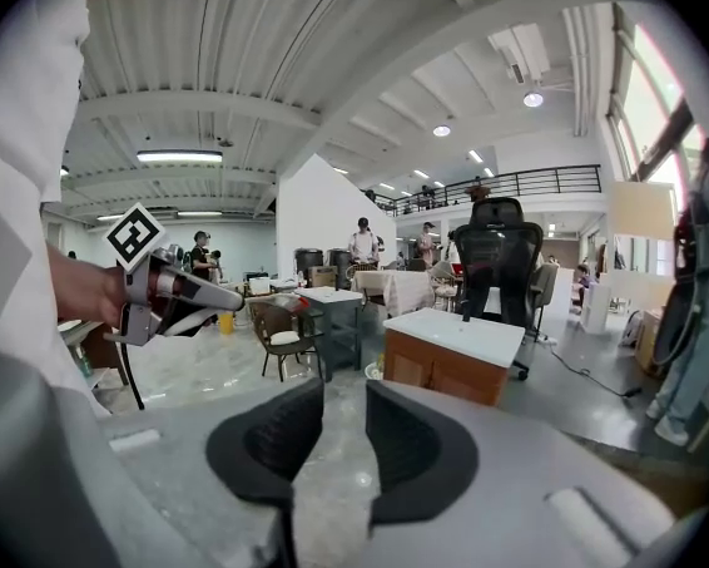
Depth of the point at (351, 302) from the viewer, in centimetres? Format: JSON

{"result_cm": 174}

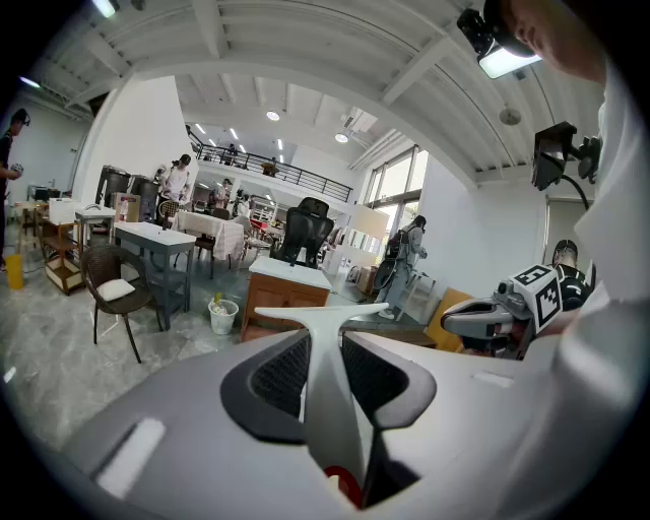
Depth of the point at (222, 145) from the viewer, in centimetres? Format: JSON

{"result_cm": 576}

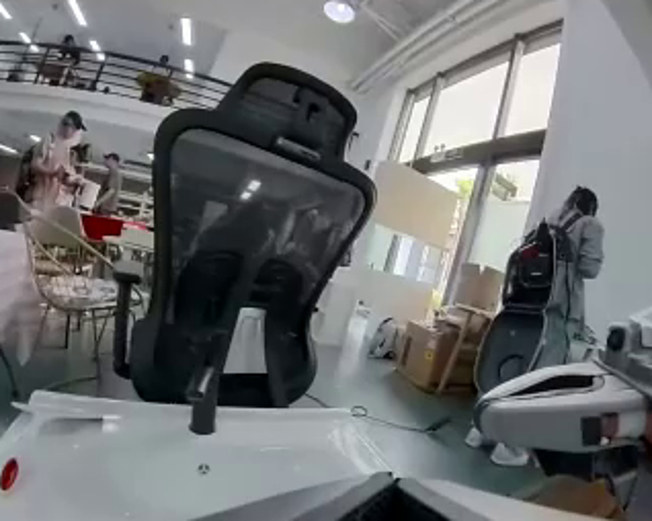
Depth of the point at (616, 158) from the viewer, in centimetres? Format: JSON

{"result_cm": 185}

